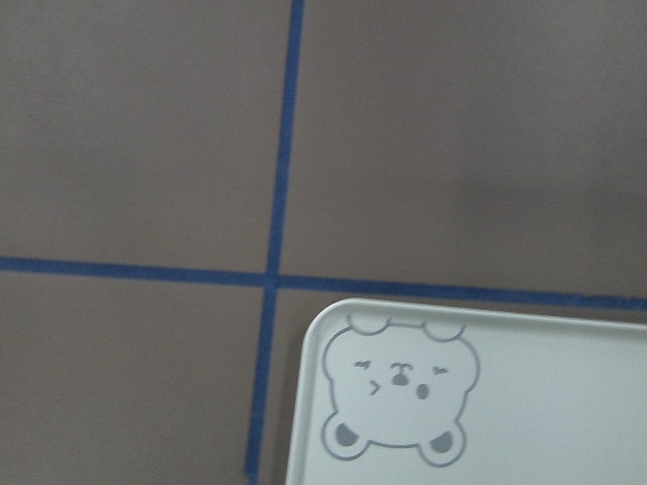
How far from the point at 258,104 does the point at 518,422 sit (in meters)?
0.299

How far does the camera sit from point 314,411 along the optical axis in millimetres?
331

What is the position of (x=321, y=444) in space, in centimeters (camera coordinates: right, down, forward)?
(-0.1, 14.1, 32.9)

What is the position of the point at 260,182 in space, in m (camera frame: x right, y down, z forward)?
(-0.046, -0.044, 0.349)

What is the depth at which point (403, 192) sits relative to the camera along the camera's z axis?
13.90 inches

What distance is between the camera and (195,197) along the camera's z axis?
0.345m

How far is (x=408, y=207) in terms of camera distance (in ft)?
1.155

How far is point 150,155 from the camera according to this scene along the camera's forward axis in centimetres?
34.7

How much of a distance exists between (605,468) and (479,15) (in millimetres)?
350

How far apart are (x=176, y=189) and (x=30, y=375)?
0.164 metres

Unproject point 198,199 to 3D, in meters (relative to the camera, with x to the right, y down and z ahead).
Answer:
(-0.091, -0.032, 0.345)

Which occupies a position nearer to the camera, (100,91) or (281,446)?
(281,446)

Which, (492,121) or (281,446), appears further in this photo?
(492,121)

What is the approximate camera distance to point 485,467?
13.12 inches

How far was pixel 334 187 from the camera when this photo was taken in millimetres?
351

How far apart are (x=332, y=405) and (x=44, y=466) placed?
0.200m

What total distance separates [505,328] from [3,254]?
0.364 metres

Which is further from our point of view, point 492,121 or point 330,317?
point 492,121

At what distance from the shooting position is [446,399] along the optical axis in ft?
1.107

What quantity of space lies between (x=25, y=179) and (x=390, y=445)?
1.057 ft

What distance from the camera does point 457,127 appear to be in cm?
36.0
